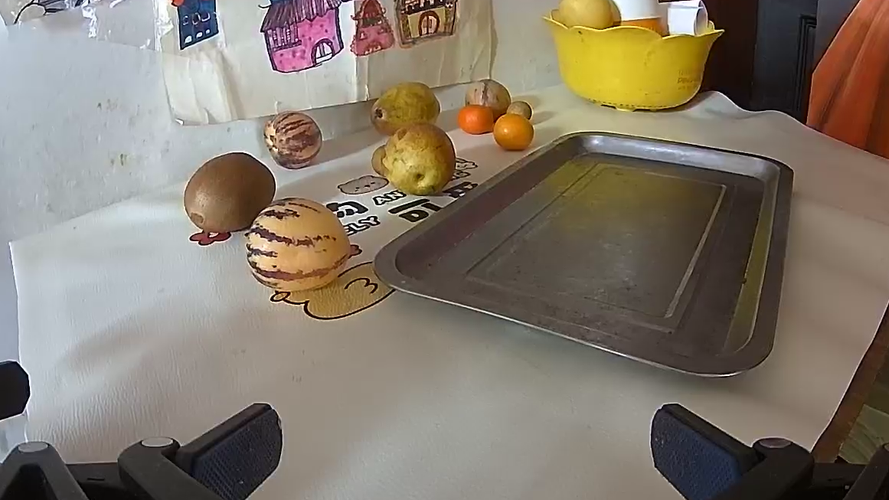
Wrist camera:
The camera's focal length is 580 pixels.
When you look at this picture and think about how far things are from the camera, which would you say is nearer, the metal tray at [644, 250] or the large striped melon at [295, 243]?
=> The large striped melon is nearer.
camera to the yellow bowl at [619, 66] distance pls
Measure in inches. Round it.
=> Its depth is about 22 in.
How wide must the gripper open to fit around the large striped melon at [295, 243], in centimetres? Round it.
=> Approximately 5 cm.
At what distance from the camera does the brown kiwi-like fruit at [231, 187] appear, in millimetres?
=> That's 358 mm.
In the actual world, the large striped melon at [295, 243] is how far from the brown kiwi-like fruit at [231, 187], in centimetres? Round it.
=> Estimated: 11 cm.
